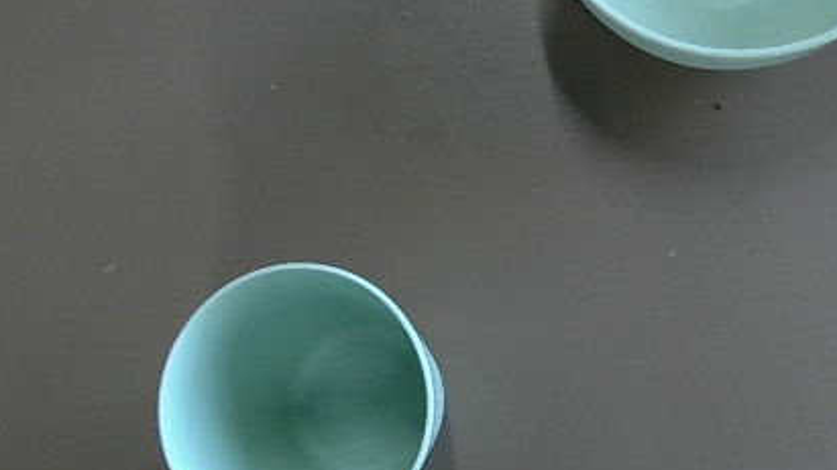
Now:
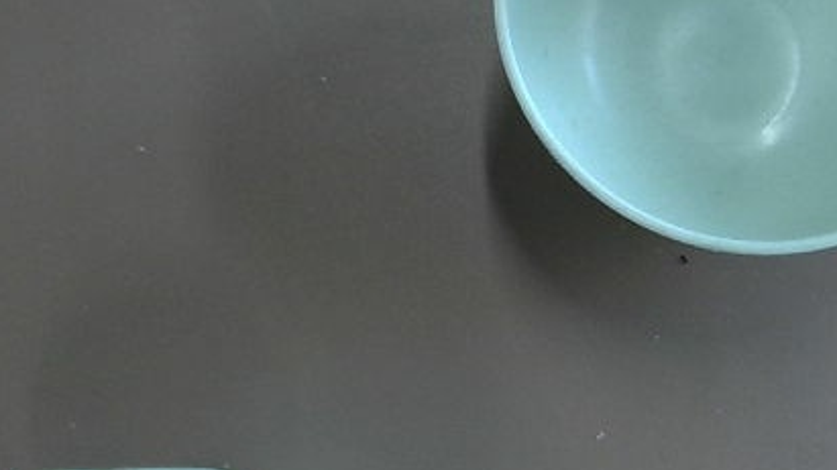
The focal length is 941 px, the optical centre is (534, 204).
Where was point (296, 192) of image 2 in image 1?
[399, 102]
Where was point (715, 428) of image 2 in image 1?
[765, 235]
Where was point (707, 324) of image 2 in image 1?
[745, 154]
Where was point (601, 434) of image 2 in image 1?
[672, 253]
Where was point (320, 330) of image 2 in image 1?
[434, 205]
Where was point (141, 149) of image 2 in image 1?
[273, 88]
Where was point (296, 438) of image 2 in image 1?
[427, 291]
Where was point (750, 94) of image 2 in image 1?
out of view
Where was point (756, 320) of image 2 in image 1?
[785, 145]
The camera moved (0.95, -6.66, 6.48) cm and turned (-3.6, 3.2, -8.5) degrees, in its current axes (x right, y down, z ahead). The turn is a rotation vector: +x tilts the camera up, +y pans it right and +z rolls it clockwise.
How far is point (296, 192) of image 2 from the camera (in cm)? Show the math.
Match in image 1: (399, 102)
Lens distortion: small
Corrected for the turn = (399, 102) rotated by (3.6, -3.2, 8.5) degrees = (365, 17)
Shift in y = 17 − 192 = -175 px
Pixels from centre = 17 − 204 = -187 px
Depth = (focal length × move down − pixels from centre × move ahead) / shift = (941 × (-6.66) − (-187) × 6.48) / (-175) = (-6267.06 − (-1211.76)) / (-175) = -5055.3 / (-175) = 28.9 cm
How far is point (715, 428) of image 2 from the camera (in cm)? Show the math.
Match in image 1: (765, 235)
Lens distortion: small
Corrected for the turn = (765, 235) rotated by (3.6, -3.2, 8.5) degrees = (707, 206)
Shift in y = 206 − 428 = -222 px
Pixels from centre = 206 − 204 = 2 px
Depth = (focal length × move down − pixels from centre × move ahead) / shift = (941 × (-6.66) − 2 × 6.48) / (-222) = (-6267.06 − 12.96) / (-222) = -6280.02 / (-222) = 28.3 cm
